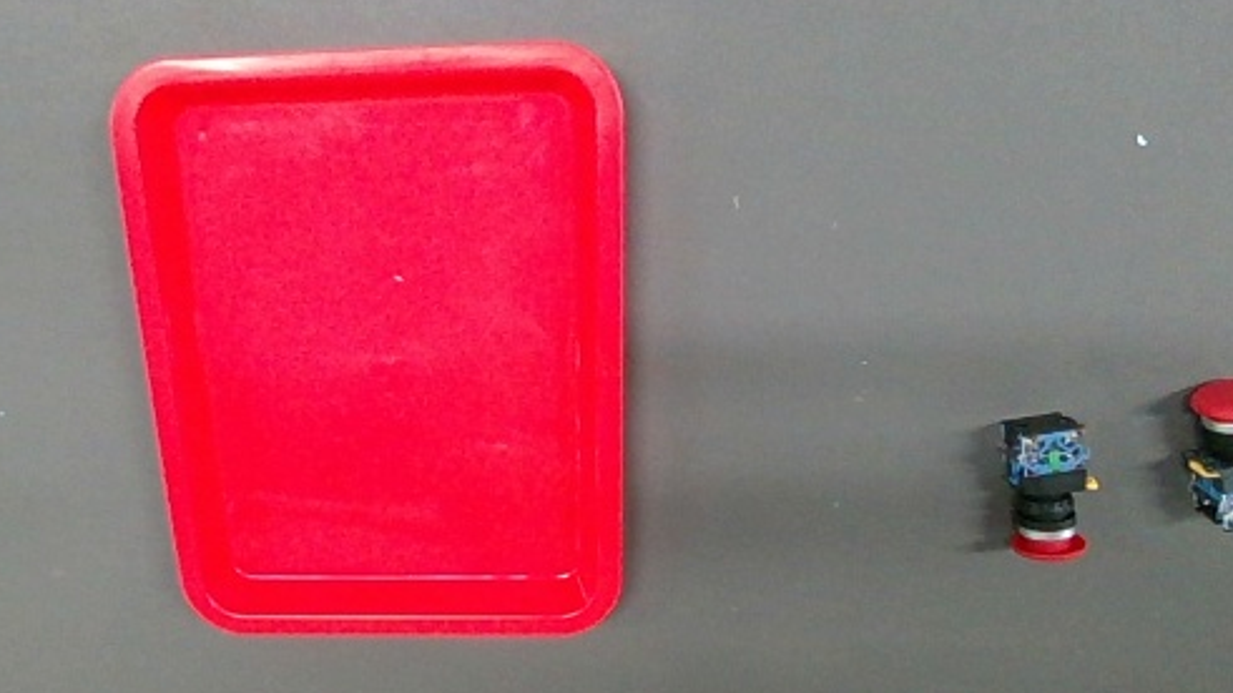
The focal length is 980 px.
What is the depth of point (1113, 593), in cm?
57.6
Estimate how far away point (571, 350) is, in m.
0.552
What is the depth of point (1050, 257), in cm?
51.7
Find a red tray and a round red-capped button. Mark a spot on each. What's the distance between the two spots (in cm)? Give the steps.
Red tray: at (372, 237), depth: about 54.0 cm
Round red-capped button: at (1231, 400), depth: about 51.3 cm
Offset across the image: about 46.9 cm
Depth offset = 54.0 - 51.3 = 2.7 cm
Distance = sqrt(offset across the image^2 + depth offset^2) = sqrt(46.9^2 + 2.7^2) = 47.0 cm
